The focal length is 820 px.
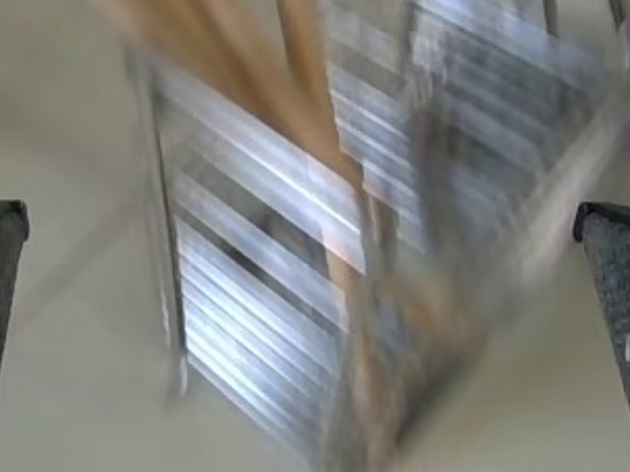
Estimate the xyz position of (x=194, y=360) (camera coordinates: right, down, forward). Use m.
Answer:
(-0.040, 0.041, 0.273)

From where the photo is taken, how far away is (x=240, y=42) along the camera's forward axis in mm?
147

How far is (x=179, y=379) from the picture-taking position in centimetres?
27.1

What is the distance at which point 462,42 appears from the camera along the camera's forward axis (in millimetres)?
377

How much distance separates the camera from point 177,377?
0.27m

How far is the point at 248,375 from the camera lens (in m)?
0.26

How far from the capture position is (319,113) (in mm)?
151

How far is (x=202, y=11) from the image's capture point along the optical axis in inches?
5.64

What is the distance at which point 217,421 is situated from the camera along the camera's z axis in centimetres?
26.5

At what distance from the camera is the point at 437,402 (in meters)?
0.28
